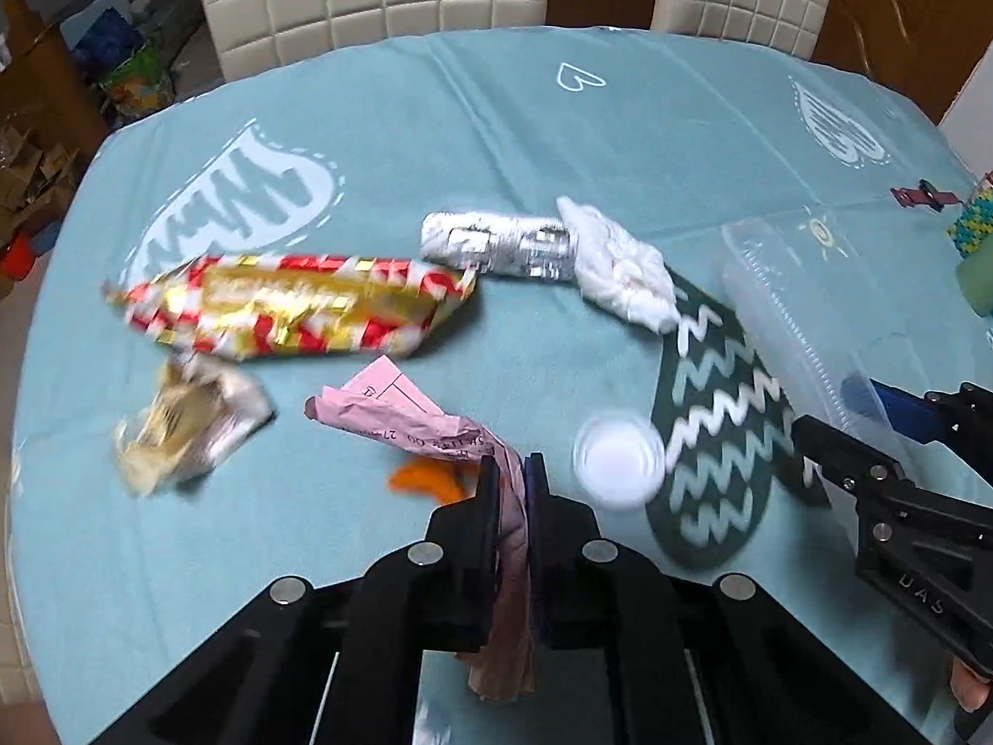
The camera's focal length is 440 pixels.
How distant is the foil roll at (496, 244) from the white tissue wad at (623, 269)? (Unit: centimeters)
6.0 cm
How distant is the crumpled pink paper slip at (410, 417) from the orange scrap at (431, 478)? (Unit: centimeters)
4.3 cm
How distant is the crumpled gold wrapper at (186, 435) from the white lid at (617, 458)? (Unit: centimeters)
19.2 cm
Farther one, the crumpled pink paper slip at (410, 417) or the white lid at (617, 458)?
the white lid
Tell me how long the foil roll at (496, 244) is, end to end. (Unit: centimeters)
7.3 cm
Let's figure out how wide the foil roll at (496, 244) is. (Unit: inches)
1.2 in
